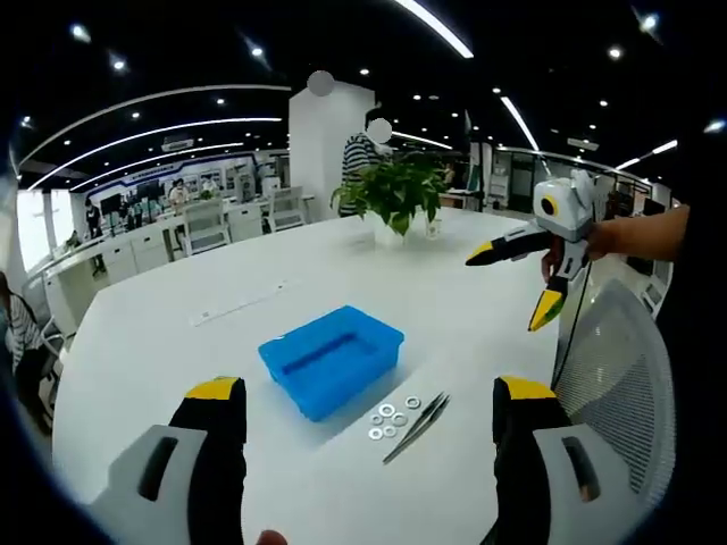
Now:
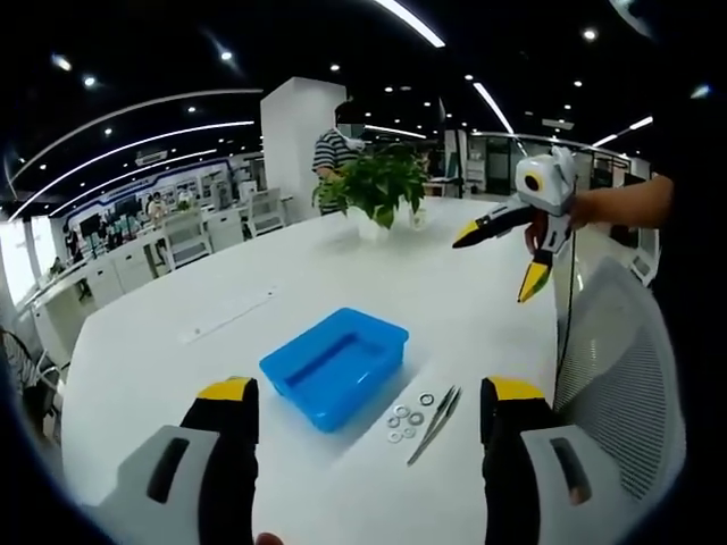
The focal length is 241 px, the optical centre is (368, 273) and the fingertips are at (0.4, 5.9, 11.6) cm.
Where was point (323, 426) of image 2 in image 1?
[310, 415]
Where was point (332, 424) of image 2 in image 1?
[319, 414]
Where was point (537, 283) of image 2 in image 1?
[550, 311]
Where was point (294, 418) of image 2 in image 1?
[286, 405]
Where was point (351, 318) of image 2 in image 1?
[352, 316]
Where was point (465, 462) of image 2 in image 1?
[443, 467]
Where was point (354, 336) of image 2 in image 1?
[354, 334]
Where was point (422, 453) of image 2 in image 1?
[401, 453]
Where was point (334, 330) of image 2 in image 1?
[334, 326]
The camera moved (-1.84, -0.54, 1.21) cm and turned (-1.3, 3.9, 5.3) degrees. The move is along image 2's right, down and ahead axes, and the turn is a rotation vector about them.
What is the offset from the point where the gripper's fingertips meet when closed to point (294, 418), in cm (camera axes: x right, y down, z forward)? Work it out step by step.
In image 1: (286, 405)
Lens distortion: too large to triangulate
Depth ≈ 24.6 cm
Right of the camera ≈ -9.1 cm
Down from the camera ≈ 17.7 cm
Offset = (right, down, depth) − fingertips = (-9.1, 17.7, 24.6) − (0.4, 5.9, 11.6) = (-9.5, 11.8, 13.0) cm
Between the fingers? no
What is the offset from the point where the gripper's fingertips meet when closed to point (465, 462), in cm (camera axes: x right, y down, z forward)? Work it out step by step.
In image 1: (443, 467)
Lens distortion: too large to triangulate
Depth ≈ 17.6 cm
Right of the camera ≈ 9.9 cm
Down from the camera ≈ 19.5 cm
Offset = (right, down, depth) − fingertips = (9.9, 19.5, 17.6) − (0.4, 5.9, 11.6) = (9.5, 13.6, 6.0) cm
Between the fingers? no
